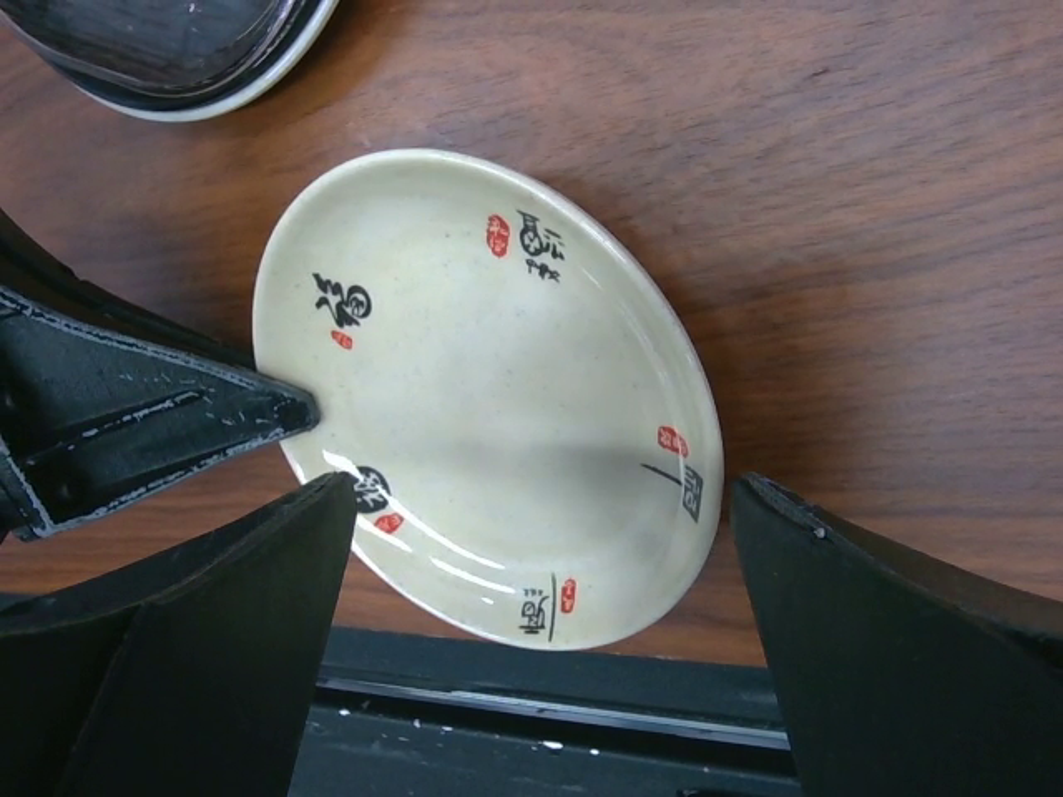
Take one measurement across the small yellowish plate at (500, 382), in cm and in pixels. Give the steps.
Real span ≈ 14.8 cm
Opposite edges: (322, 175), (656, 620)
Span in the image = √((656 - 322)² + (620 - 175)²) = 556 px
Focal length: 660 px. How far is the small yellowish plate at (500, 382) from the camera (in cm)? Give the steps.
Distance = focal length × real span / span in the image = 660 × 14.8 / 556 = 17.6 cm
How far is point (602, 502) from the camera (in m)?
0.192
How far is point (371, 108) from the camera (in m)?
0.193
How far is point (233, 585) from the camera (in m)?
0.093
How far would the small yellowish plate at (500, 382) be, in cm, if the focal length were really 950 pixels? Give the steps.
Distance = focal length × real span / span in the image = 950 × 14.8 / 556 = 25.3 cm
